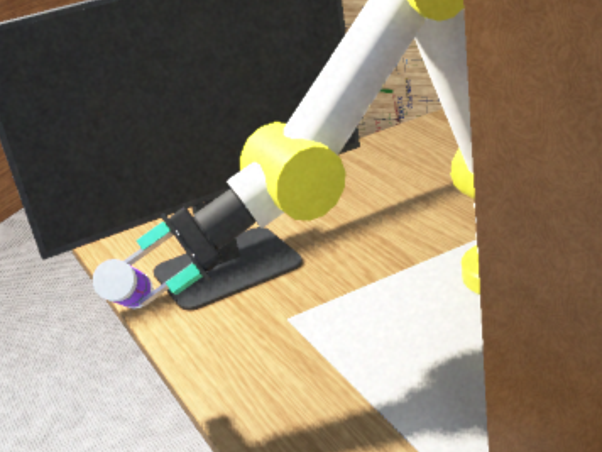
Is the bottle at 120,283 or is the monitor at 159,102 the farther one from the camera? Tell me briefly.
Farther: the monitor
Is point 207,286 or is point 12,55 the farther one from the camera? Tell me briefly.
Farther: point 207,286
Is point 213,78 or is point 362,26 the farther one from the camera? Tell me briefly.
Farther: point 213,78
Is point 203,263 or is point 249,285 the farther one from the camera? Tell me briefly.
Farther: point 249,285
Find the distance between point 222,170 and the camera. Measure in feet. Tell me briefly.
4.6 ft or so.
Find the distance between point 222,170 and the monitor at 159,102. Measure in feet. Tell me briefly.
About 0.5 ft, straight-line.
